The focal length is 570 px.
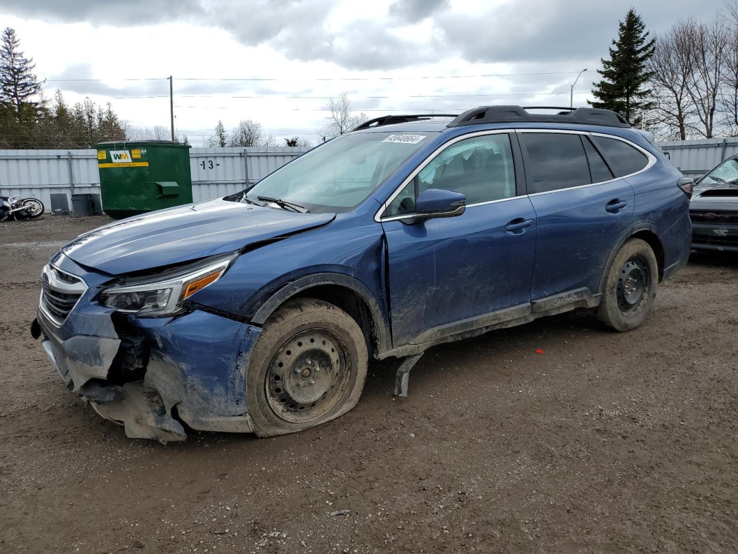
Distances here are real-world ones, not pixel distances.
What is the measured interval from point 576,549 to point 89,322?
2466mm

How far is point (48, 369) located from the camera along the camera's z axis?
4.28m

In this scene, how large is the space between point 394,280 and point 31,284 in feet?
20.4

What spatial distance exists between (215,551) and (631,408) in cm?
270

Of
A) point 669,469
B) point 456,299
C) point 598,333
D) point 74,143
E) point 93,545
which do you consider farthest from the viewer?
point 74,143

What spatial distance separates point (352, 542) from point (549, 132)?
11.1 ft

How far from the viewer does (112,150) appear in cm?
1502

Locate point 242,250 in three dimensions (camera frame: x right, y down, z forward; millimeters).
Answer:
(-668, -139, 2994)

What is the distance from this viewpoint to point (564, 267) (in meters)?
4.36

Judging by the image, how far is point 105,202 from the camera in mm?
15117

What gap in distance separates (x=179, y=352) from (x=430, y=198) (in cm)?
168

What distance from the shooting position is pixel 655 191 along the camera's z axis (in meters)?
4.98

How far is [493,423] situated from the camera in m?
3.47

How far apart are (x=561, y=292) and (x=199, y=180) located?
1809 cm

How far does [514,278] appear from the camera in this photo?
4047mm

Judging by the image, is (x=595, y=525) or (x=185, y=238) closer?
(x=595, y=525)

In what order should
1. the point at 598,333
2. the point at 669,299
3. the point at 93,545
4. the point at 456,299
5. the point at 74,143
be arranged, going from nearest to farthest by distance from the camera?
the point at 93,545, the point at 456,299, the point at 598,333, the point at 669,299, the point at 74,143

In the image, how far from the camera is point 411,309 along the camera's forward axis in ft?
11.6

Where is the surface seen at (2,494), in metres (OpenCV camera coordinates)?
(-1.78, 1.05, 2.75)

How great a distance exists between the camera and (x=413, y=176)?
143 inches

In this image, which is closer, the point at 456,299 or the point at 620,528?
the point at 620,528

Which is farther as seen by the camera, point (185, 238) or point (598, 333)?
point (598, 333)

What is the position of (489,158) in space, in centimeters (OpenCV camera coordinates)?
(87, -85, 407)
